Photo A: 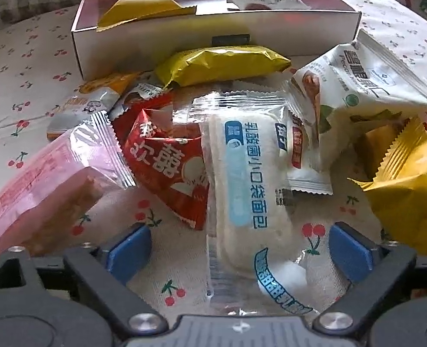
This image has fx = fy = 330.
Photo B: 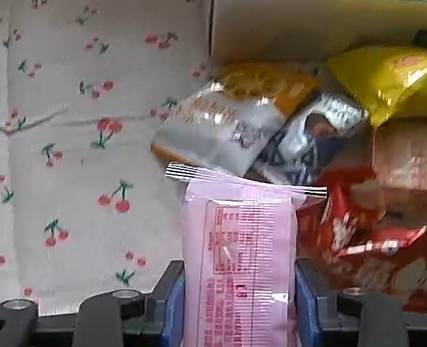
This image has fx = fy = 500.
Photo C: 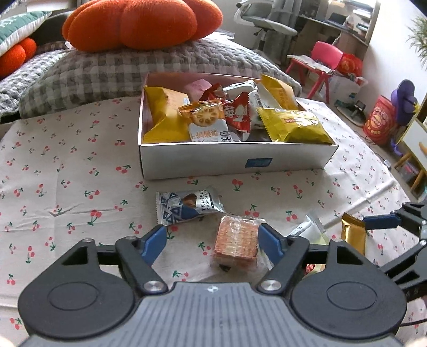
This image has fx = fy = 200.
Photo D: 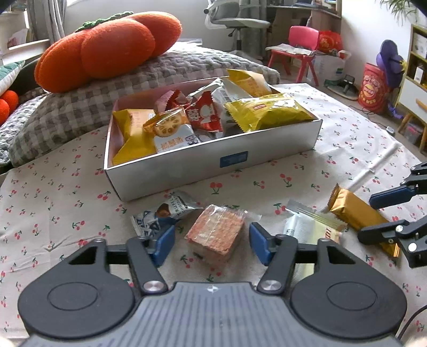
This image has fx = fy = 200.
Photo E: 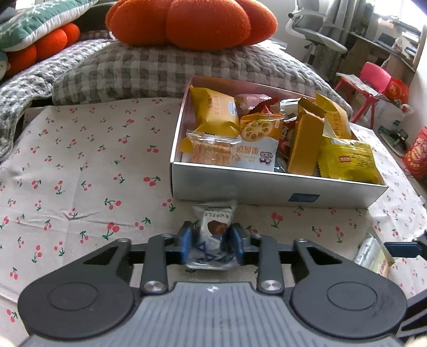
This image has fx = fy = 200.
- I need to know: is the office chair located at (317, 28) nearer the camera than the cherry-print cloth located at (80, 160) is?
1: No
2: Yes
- 1
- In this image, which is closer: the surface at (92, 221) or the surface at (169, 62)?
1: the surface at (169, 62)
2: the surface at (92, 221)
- 2
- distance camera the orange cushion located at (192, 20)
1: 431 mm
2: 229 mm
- 2
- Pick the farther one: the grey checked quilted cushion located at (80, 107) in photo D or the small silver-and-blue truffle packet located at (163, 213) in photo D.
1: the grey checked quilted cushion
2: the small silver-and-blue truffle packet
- 1
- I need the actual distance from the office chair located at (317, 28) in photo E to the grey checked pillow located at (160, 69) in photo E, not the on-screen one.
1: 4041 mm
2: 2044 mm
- 2
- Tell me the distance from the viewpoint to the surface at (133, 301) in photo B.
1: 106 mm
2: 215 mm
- 1
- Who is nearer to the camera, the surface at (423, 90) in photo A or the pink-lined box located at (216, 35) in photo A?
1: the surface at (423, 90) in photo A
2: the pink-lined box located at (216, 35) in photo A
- 1
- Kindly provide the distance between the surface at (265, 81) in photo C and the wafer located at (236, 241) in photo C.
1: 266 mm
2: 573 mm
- 1
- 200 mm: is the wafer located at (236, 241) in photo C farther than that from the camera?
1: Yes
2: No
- 2
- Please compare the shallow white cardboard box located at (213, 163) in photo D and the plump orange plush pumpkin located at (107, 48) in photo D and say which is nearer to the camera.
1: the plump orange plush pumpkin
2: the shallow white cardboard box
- 2
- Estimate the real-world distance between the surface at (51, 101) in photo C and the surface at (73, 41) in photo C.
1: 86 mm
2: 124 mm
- 2
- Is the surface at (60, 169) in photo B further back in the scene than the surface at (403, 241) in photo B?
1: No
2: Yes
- 2
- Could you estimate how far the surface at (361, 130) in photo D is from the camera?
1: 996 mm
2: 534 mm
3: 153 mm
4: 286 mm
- 4
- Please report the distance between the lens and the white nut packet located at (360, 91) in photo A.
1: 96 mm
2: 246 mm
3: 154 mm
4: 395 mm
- 3
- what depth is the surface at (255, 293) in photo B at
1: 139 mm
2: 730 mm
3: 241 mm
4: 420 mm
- 1
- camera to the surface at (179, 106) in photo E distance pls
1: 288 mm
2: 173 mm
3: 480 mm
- 1
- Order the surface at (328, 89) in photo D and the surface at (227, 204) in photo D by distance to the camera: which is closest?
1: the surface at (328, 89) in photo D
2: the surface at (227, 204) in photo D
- 2
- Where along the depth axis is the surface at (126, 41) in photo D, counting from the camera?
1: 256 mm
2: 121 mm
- 1
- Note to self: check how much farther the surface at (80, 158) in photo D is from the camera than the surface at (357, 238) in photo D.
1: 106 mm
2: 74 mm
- 1
